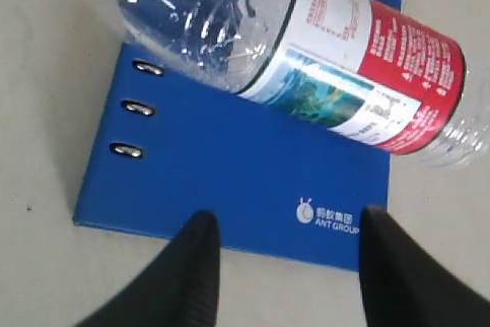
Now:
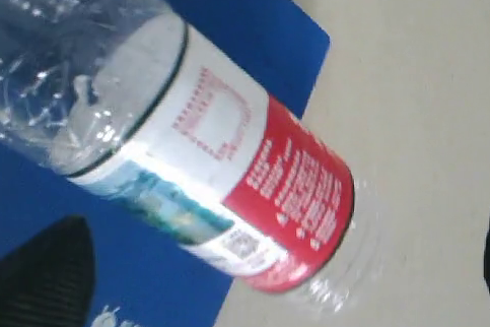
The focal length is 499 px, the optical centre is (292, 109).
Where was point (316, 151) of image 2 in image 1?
[418, 26]
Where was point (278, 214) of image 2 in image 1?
[403, 73]
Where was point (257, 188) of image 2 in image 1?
[380, 55]
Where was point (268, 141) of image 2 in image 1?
[377, 21]
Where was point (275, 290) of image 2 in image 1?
[422, 145]
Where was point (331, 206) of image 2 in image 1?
[444, 61]
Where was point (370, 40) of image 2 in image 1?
out of view
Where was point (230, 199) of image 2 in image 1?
[363, 68]
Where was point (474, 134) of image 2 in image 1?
out of view
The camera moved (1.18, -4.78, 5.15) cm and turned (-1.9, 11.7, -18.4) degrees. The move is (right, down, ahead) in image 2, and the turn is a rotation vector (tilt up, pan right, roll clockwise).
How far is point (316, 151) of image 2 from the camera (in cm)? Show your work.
Match in image 1: (418, 26)
Lens distortion: small
With the camera's turn undone = (418, 26) rotated by (1.9, -11.7, 18.4) degrees = (337, 39)
Parallax in y = 39 - 151 = -112 px
Pixels from centre = 39 - 109 = -70 px
Depth = (focal length * move down - pixels from centre * move ahead) / parallax = (499 * (-4.78) - (-70) * 5.15) / (-112) = (-2385.22 - (-360.5)) / (-112) = -2024.72 / (-112) = 18.1 cm
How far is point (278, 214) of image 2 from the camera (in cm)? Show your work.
Match in image 1: (403, 73)
Lens distortion: small
With the camera's turn undone = (403, 73) rotated by (1.9, -11.7, 18.4) degrees = (309, 78)
Parallax in y = 78 - 214 = -136 px
Pixels from centre = 78 - 109 = -31 px
Depth = (focal length * move down - pixels from centre * move ahead) / parallax = (499 * (-4.78) - (-31) * 5.15) / (-136) = (-2385.22 - (-159.65)) / (-136) = -2225.57 / (-136) = 16.4 cm
